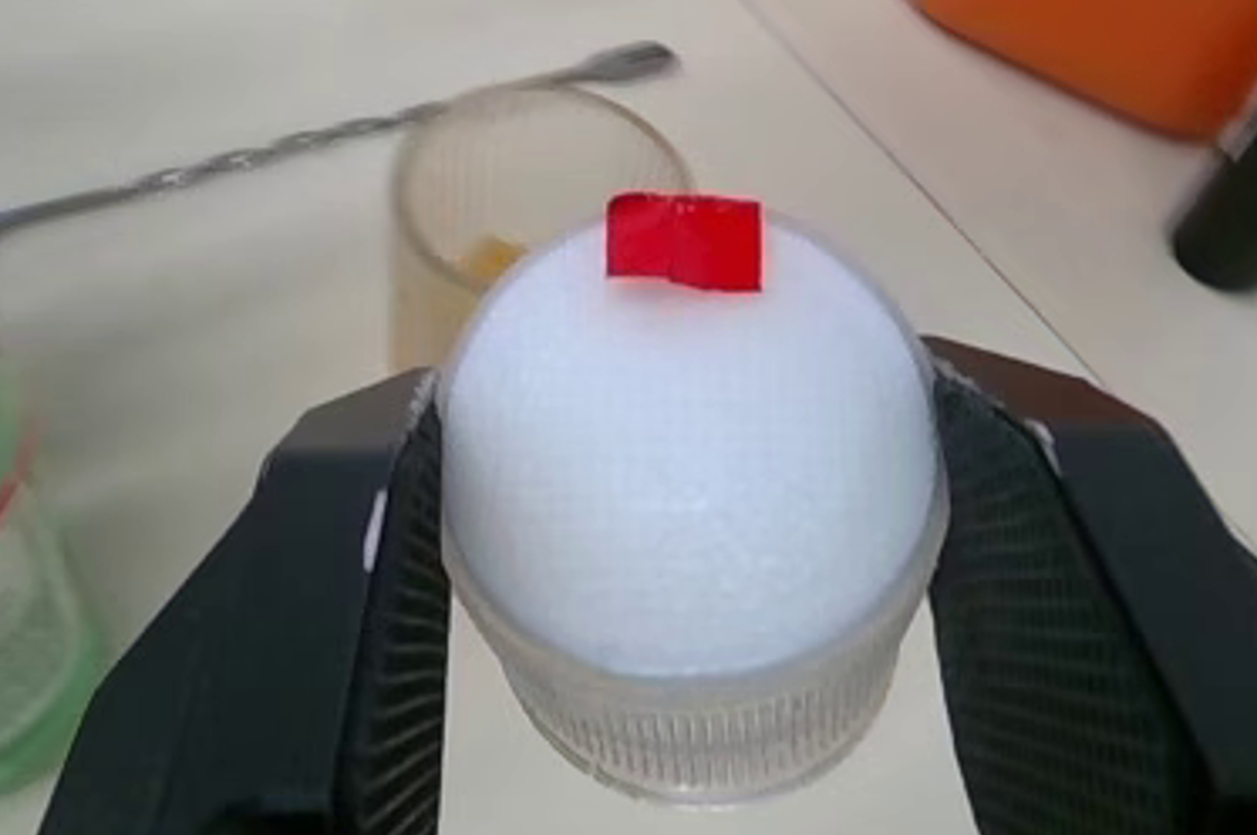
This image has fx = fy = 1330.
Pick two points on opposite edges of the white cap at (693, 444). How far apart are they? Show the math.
Real size ~ 4.5 cm
Opposite edges: (688, 198), (702, 801)
Size in pixels = sqrt((702 - 688)**2 + (801 - 198)**2) = 603 px
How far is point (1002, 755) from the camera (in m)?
0.082
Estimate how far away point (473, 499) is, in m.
0.094
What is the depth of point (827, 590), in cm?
8.6
